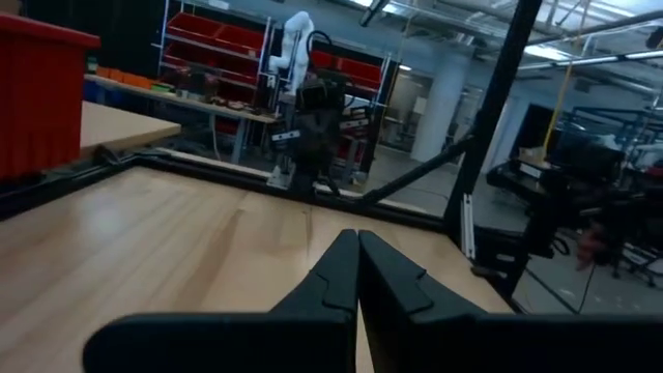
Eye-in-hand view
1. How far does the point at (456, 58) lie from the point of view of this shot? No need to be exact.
5.3 m.
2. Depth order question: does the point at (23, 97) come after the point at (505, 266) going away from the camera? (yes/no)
No.
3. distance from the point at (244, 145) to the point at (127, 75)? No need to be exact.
1.1 m.
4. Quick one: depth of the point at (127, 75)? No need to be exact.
2.8 m.
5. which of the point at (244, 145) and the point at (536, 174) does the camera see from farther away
The point at (244, 145).
